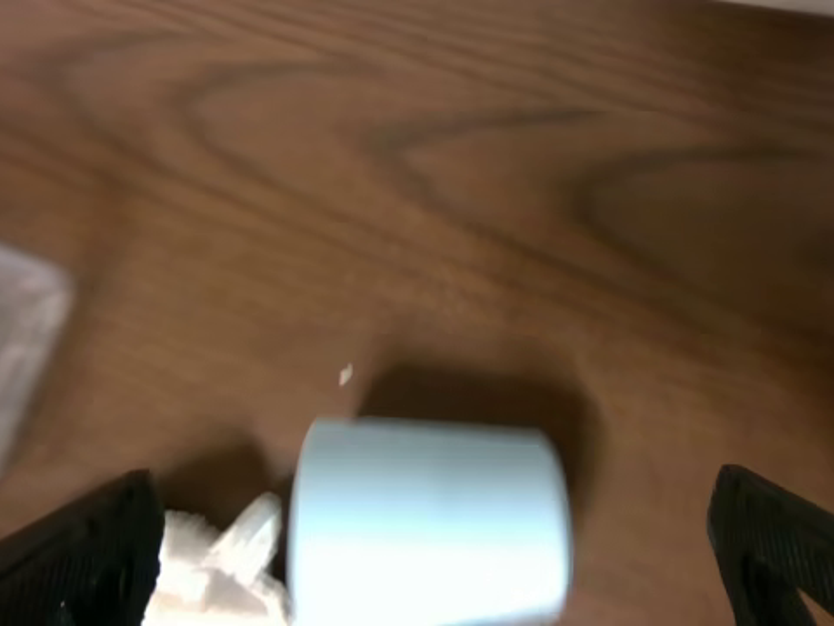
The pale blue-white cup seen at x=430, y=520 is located 0.076 m from the end effector's fingertips.
